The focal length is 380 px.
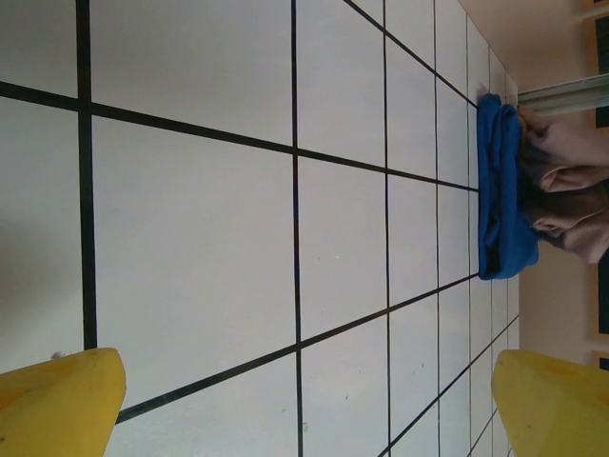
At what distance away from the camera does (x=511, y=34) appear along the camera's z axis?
1.535 feet

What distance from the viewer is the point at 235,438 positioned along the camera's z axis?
0.161 metres

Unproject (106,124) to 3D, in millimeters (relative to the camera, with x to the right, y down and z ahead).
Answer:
(-63, -34, 120)

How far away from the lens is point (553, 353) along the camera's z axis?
26.37 inches

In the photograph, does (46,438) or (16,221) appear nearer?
(46,438)

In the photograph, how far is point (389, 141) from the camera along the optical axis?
10.71 inches

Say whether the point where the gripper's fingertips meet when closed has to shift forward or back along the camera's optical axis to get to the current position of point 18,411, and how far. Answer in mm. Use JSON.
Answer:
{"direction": "back", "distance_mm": 31}

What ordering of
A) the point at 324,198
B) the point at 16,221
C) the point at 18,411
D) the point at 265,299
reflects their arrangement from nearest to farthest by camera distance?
the point at 18,411, the point at 16,221, the point at 265,299, the point at 324,198

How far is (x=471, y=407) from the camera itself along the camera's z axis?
43.1 cm

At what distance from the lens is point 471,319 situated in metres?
0.429

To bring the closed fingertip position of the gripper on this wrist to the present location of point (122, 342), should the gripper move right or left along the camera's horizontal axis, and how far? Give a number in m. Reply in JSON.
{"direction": "left", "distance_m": 0.061}

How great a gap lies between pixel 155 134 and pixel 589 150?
0.497 m

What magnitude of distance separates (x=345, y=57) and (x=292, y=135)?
0.076 metres

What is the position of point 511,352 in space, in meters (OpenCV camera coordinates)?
(0.049, 0.029, 0.088)

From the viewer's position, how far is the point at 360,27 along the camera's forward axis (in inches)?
9.49

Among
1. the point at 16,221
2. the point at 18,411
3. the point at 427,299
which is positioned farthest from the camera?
the point at 427,299

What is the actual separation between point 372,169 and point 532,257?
425mm

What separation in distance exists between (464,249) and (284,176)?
29.6 cm

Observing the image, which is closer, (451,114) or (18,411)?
(18,411)

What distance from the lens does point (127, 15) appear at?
12.5 centimetres

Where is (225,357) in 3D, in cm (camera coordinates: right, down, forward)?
(-3.2, 5.3, 15.7)

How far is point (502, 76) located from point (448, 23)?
0.803 ft

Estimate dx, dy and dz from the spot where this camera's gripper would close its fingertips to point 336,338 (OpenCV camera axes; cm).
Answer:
(1.8, 2.9, 12.6)

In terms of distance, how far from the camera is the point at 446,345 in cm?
36.6

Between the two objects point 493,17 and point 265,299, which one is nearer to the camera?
point 265,299

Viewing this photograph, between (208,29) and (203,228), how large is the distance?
8.1cm

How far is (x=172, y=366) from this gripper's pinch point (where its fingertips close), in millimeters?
68
